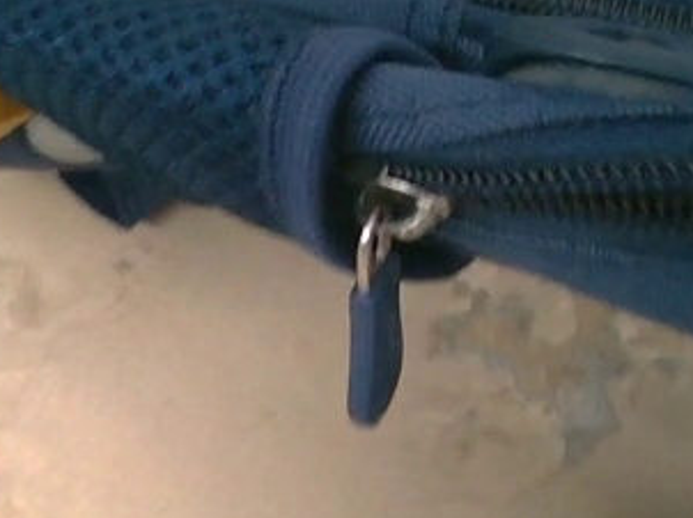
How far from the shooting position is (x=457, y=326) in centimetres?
20.3

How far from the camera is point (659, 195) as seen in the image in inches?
3.61

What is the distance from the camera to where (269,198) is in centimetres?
10.7

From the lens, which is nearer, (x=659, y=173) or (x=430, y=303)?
(x=659, y=173)

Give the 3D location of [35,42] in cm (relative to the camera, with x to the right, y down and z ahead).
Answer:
(-4.0, -2.8, 11.4)

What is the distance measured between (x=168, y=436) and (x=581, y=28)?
0.427ft

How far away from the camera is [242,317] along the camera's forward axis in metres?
0.215

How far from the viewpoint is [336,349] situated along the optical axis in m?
0.206

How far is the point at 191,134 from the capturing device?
10.7 centimetres

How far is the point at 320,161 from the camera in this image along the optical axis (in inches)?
3.94

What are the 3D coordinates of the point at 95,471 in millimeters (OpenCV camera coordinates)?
(-58, 49, 204)

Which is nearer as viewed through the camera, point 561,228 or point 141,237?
point 561,228

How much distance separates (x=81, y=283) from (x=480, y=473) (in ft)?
0.369

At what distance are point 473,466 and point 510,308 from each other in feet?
0.120

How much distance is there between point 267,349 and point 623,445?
0.079 m

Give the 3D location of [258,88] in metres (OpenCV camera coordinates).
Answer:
(-0.010, -0.019, 0.103)

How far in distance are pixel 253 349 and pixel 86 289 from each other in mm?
51

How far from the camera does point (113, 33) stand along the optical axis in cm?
11.0

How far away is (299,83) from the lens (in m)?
0.100

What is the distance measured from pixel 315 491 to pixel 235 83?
111 mm

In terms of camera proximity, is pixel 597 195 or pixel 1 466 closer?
pixel 597 195
